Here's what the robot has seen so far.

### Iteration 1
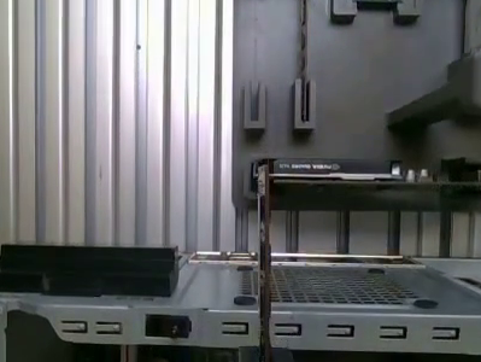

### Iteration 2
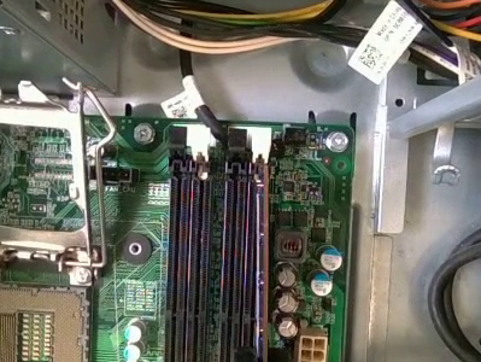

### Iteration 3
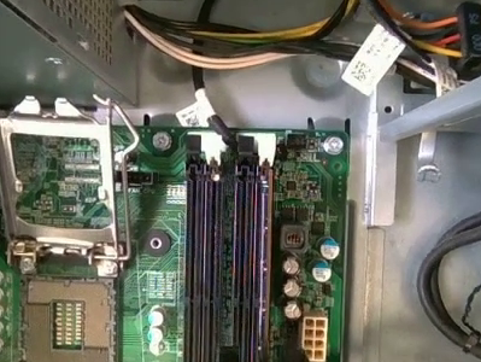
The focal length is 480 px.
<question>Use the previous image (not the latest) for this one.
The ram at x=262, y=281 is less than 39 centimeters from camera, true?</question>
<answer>yes</answer>
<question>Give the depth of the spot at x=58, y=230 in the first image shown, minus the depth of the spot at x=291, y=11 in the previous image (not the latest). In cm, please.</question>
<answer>18.4</answer>
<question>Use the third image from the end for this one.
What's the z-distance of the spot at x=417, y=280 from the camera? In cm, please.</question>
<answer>26.9</answer>
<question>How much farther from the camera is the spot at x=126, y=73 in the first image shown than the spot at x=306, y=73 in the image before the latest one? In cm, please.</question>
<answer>17.7</answer>
